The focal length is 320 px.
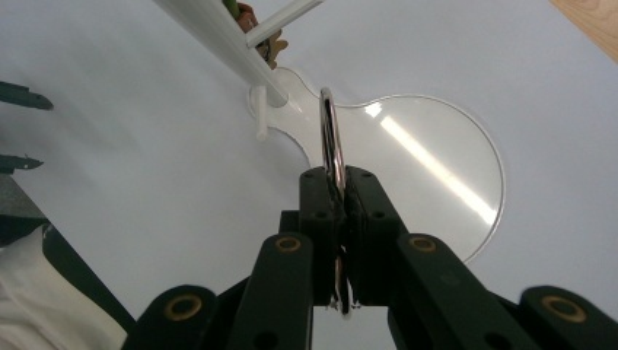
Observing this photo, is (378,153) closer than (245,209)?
Yes

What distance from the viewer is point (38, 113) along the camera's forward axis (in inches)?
13.40

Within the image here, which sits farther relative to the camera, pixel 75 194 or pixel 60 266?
pixel 60 266

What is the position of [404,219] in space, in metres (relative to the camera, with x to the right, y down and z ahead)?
(0.087, 0.041, 0.289)

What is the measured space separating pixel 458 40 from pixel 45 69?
42.0 cm

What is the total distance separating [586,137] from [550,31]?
0.099m

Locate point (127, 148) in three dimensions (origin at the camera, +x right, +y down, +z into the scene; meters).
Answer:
(-0.189, -0.028, 0.329)

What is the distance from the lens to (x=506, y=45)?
0.281 meters

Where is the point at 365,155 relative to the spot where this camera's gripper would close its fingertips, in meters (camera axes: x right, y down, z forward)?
(0.043, -0.024, 0.179)

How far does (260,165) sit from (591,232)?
0.306 metres

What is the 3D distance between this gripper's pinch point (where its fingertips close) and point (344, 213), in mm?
18

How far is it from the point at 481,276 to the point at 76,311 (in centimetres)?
48.2

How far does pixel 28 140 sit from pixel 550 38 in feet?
1.736

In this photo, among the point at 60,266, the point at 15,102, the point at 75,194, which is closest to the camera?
the point at 15,102

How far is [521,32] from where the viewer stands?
279mm

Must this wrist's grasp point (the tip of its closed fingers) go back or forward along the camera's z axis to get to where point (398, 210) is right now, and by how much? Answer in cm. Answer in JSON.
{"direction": "forward", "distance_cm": 17.7}

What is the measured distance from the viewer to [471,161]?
28.1 cm

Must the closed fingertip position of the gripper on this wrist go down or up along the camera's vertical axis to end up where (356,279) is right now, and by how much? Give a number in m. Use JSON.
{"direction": "down", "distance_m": 0.021}

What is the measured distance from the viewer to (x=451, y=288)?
0.057 m

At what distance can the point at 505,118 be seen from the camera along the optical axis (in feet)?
0.930

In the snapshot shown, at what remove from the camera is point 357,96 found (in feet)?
0.980

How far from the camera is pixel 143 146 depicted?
1.074 ft

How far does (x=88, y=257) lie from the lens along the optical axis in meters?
0.341

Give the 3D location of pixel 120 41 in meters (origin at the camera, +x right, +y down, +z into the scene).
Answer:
(-0.195, -0.138, 0.326)

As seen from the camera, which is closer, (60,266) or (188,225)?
(188,225)

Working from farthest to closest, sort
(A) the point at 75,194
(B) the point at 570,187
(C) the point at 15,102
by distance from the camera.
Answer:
(A) the point at 75,194, (B) the point at 570,187, (C) the point at 15,102

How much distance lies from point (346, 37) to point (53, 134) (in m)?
0.326
